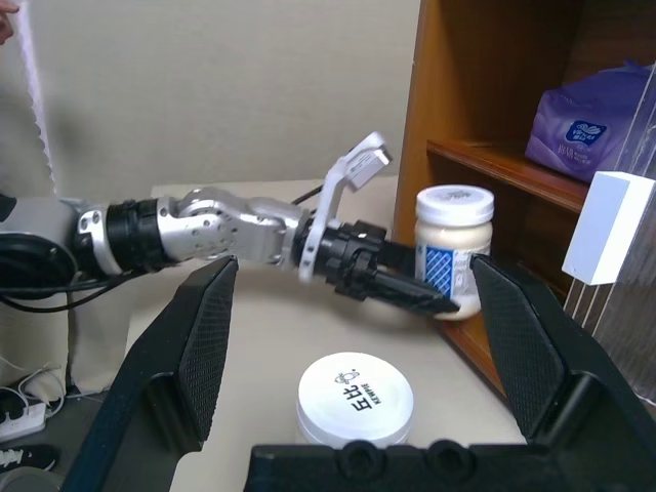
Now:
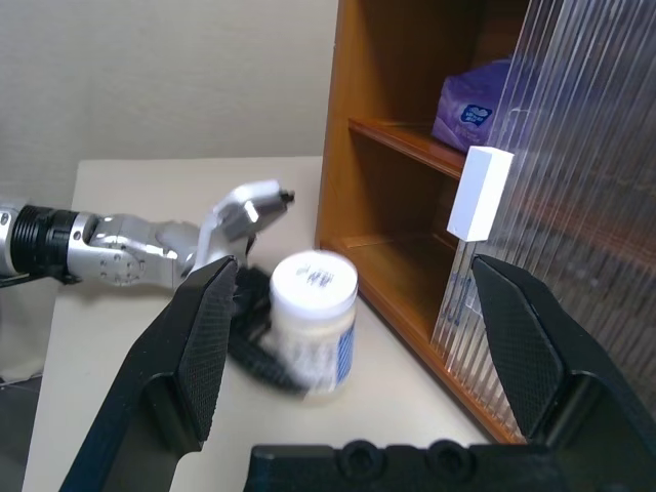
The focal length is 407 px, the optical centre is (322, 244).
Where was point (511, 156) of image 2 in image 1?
[652, 183]
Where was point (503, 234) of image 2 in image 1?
[639, 276]
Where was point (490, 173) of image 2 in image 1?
[625, 204]
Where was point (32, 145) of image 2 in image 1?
[110, 171]
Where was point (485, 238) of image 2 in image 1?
[613, 280]
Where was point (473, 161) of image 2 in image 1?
[600, 189]
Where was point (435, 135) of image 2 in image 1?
[529, 156]
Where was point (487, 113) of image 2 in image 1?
[599, 130]
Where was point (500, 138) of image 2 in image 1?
[634, 161]
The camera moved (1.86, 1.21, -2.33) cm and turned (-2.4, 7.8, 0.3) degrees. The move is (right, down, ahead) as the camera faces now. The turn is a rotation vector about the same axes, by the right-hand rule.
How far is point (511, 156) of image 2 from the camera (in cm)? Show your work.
Same point in image 1: (652, 183)
Lens distortion: small
Corrected for the turn = (652, 183) rotated by (2.4, -7.8, -0.3) degrees = (570, 170)
Shift in x = 570 − 511 = 59 px
Pixels from centre = 570 − 322 = 248 px
Depth = (focal length × move right − pixels from centre × move ahead) / shift = (407 × 1.86 − 248 × (-2.33)) / 59 = (757.02 − (-577.84)) / 59 = 1334.86 / 59 = 22.6 cm
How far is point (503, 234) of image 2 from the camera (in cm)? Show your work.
Same point in image 1: (639, 276)
Lens distortion: small
Corrected for the turn = (639, 276) rotated by (2.4, -7.8, -0.3) degrees = (558, 255)
Shift in x = 558 − 503 = 55 px
Pixels from centre = 558 − 322 = 236 px
Depth = (focal length × move right − pixels from centre × move ahead) / shift = (407 × 1.86 − 236 × (-2.33)) / 55 = (757.02 − (-549.88)) / 55 = 1306.9 / 55 = 23.8 cm
